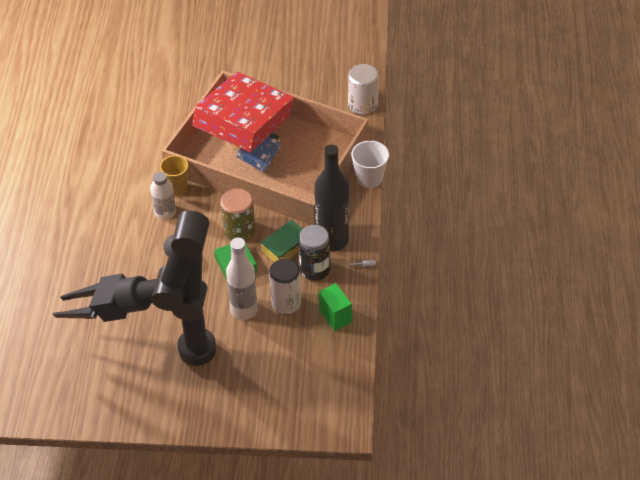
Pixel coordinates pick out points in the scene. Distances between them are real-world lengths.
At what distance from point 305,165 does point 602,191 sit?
1.362 meters

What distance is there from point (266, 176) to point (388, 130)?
1265 millimetres

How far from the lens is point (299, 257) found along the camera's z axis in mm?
2928

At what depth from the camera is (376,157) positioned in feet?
10.259

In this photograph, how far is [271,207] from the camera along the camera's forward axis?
3074mm

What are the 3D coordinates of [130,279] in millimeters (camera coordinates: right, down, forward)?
(-382, 80, 2652)

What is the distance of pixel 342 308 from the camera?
2817 millimetres

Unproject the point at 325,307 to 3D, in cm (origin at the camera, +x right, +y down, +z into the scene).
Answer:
(1.2, 14.6, 285.0)

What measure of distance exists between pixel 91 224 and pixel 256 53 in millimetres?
681

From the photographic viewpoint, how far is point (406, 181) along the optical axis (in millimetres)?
4201

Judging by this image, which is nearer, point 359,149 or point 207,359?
point 207,359

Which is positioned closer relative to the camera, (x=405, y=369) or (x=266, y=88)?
(x=266, y=88)

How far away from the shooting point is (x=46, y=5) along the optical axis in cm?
355.0

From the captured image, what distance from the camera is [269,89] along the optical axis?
10.435 ft

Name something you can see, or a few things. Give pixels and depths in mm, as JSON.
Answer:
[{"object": "box", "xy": [243, 111], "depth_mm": 3083}, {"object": "can", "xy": [238, 214], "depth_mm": 2944}]

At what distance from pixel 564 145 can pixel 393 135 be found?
0.558 meters

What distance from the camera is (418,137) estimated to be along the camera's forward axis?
14.179 feet

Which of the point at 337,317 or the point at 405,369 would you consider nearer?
the point at 337,317
